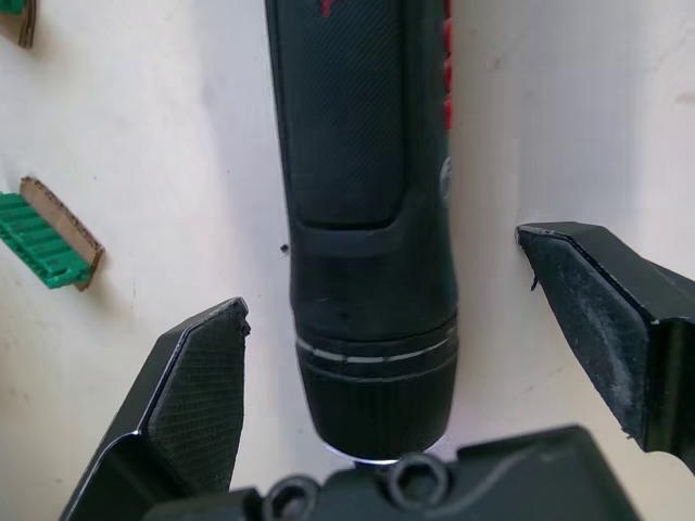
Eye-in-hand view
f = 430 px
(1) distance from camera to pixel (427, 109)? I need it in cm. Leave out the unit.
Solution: 8.0
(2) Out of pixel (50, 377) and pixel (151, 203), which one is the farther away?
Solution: pixel (50, 377)
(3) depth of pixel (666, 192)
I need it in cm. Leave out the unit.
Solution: 9.8
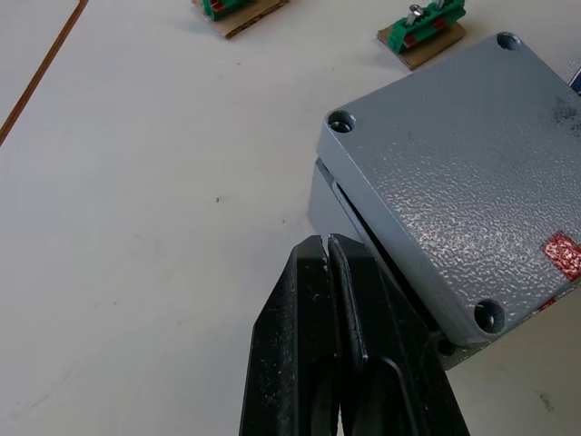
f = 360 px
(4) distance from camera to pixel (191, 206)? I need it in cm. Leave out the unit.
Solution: 14.3
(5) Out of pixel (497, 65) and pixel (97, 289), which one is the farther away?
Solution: pixel (97, 289)
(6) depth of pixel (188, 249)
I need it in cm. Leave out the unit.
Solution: 13.6
